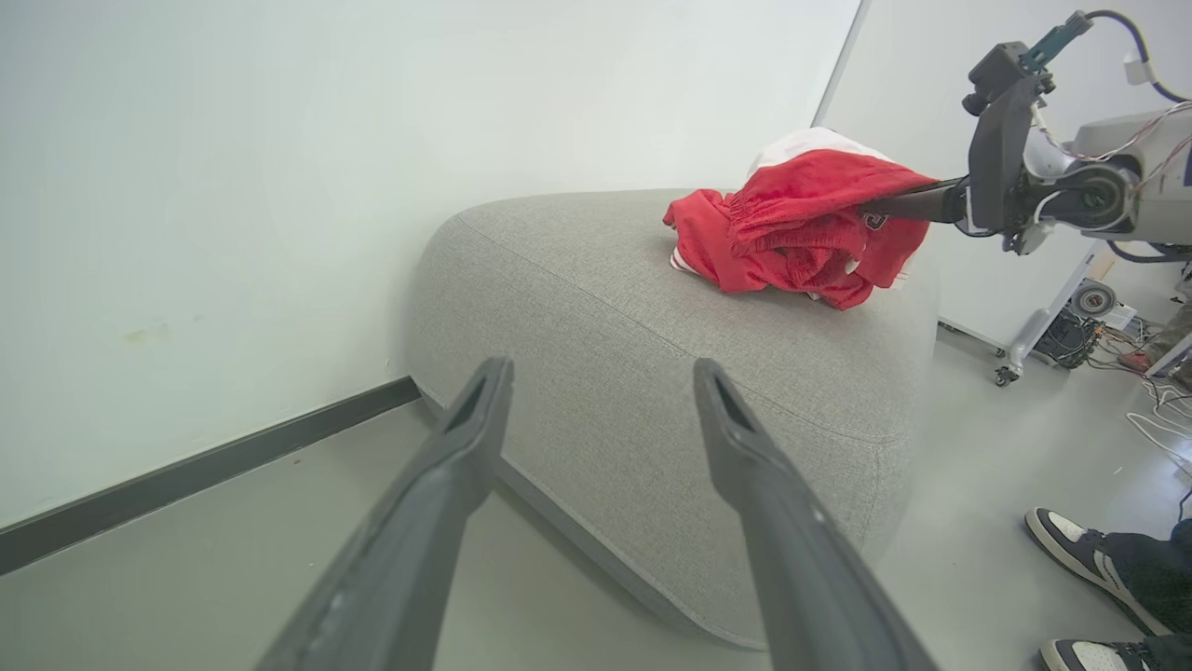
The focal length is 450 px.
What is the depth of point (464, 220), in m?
0.52
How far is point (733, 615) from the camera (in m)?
0.39
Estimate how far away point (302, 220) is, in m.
0.46
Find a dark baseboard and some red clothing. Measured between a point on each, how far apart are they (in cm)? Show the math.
Dark baseboard: pixel (266, 444), depth: about 54.7 cm
Red clothing: pixel (779, 236), depth: about 38.8 cm
Offset across the image: about 60.5 cm
Depth offset = 54.7 - 38.8 = 15.9 cm
Total distance = sqrt(offset across the image^2 + depth offset^2) = sqrt(60.5^2 + 15.9^2) = 62.6 cm
